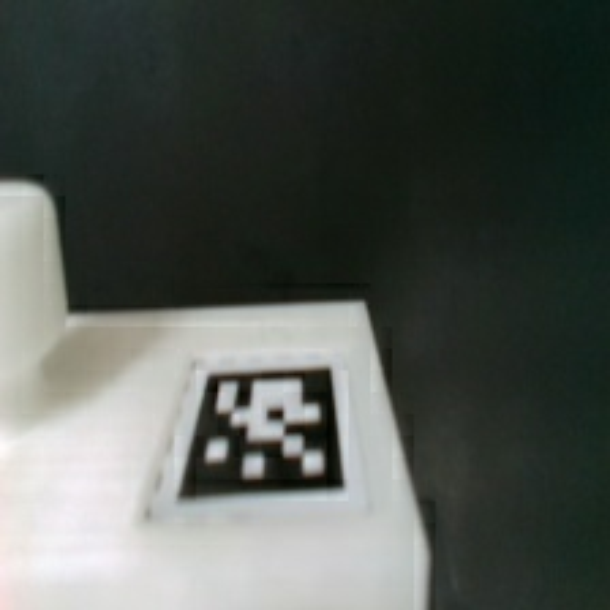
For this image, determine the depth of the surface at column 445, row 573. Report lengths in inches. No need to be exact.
5 in

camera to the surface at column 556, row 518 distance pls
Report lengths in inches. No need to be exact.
5 in

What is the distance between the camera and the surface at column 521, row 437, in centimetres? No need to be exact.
12 cm

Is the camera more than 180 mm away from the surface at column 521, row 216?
No

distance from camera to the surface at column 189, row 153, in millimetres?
100 mm

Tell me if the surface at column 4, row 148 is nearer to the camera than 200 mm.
Yes

